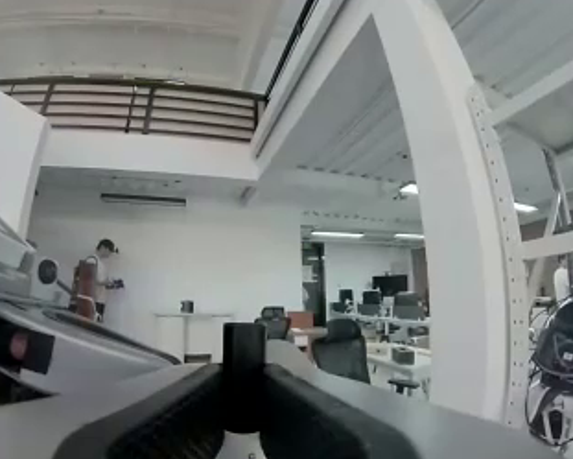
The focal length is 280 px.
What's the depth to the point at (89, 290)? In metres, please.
2.34 m.
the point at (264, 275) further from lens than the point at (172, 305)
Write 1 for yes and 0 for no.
1
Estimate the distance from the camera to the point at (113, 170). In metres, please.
2.74 m.
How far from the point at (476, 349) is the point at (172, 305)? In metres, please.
3.70 m.
